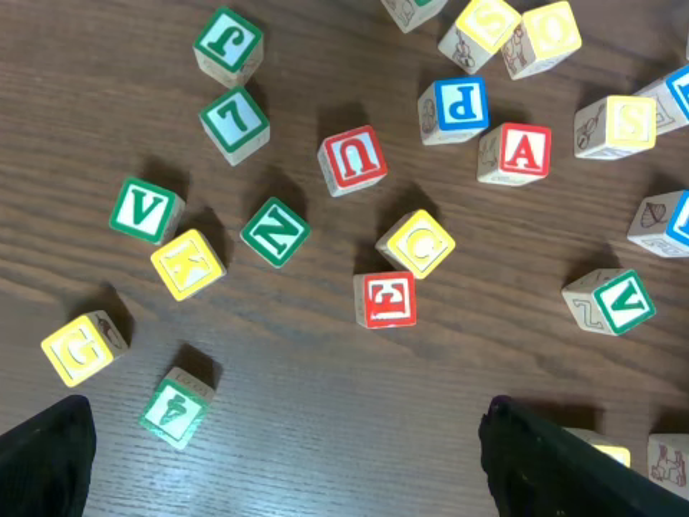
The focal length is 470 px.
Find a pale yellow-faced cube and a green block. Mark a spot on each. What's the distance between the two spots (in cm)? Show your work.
Pale yellow-faced cube: at (416, 244), depth ≈ 26.4 cm
Green block: at (276, 231), depth ≈ 26.1 cm
Difference in the image plane ≈ 8.0 cm
Depth difference = 26.4 - 26.1 = 0.3 cm
Straight-line distance = sqrt(difference in the image plane^2 + depth difference^2) = sqrt(8.0^2 + 0.3^2) = 8.0 cm
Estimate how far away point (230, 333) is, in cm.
28.8
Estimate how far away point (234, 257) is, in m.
0.289
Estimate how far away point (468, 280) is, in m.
0.295
